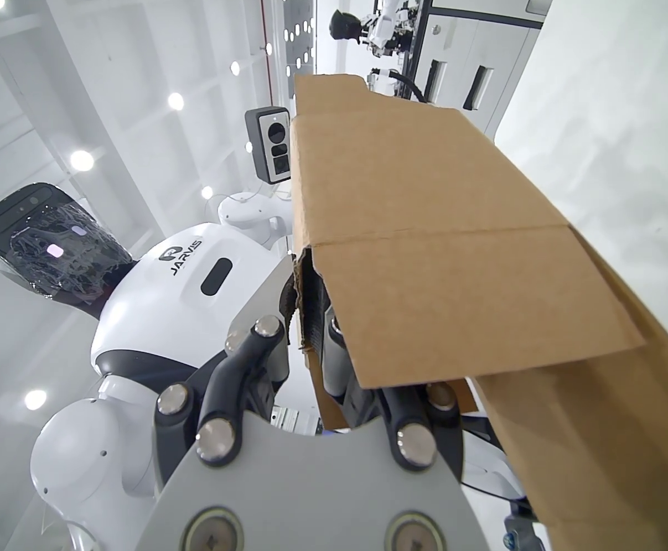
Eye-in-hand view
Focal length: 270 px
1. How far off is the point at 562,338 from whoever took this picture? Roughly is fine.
Close to 7 cm.
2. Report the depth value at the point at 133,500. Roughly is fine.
I'd say 27 cm.
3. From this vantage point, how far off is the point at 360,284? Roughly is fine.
8 cm or so.
